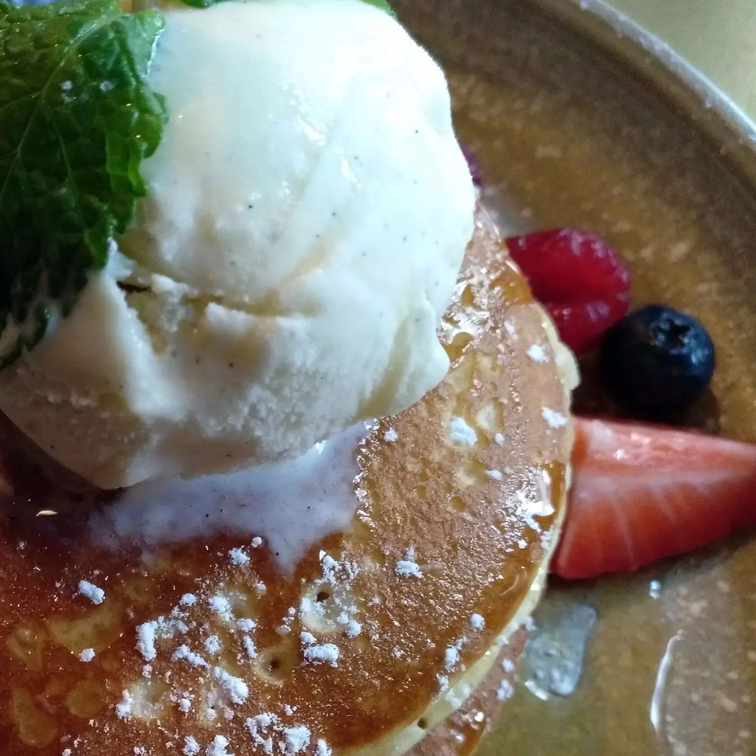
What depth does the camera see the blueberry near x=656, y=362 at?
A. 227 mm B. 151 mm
A. 227 mm
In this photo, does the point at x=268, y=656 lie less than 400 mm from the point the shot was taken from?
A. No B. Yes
B. Yes
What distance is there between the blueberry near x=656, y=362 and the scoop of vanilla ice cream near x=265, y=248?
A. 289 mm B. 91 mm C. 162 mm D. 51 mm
B. 91 mm
